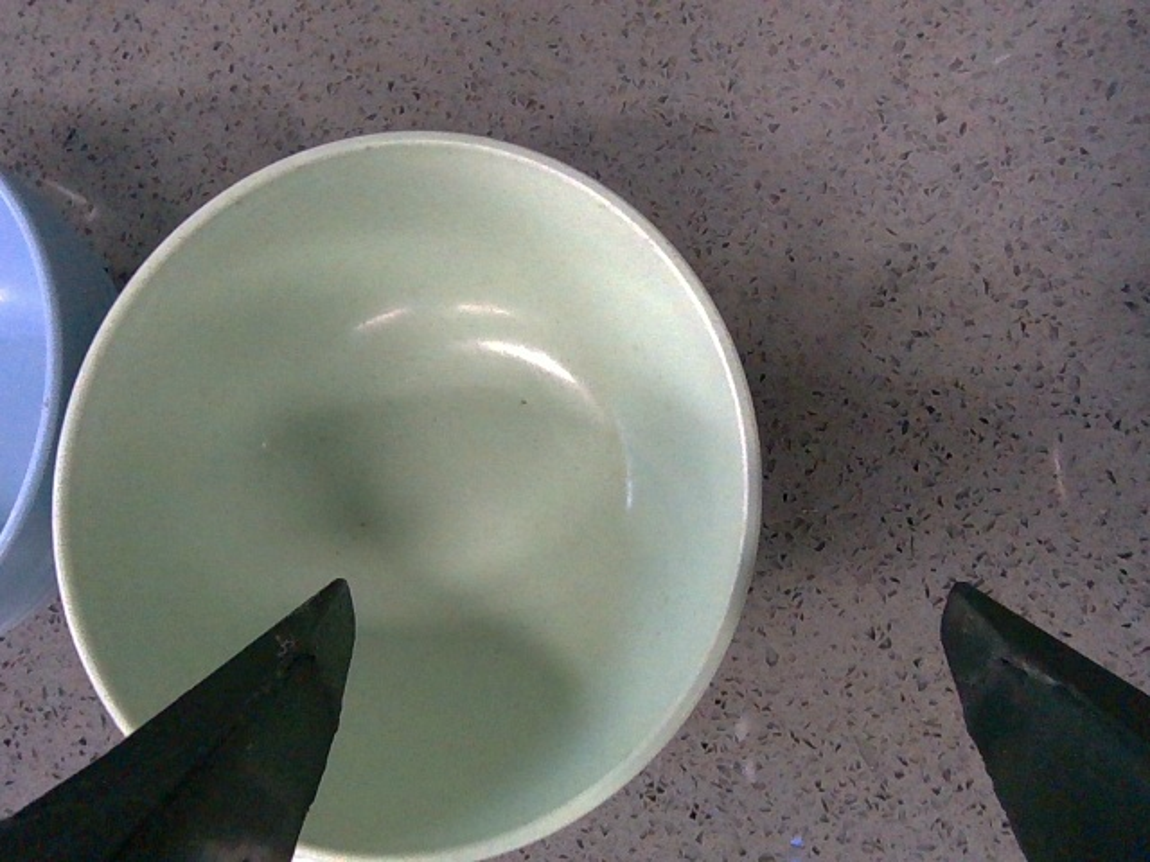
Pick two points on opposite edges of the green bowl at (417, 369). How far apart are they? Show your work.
Actual size ~ 12.9 cm
Edge pixels: (128, 288), (696, 699)
Size in pixels = sqrt((696 - 128)**2 + (699 - 288)**2) = 701 px
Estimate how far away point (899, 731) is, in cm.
16.5
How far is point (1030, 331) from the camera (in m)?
0.171
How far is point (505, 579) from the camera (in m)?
0.180
